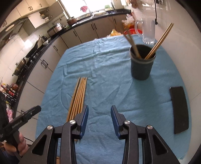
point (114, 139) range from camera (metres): 0.178
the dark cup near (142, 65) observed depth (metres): 0.184
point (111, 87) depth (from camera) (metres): 0.267
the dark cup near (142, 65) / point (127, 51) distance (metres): 0.191
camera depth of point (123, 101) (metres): 0.228
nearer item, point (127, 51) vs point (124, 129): point (124, 129)
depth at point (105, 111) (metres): 0.231
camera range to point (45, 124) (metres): 0.265
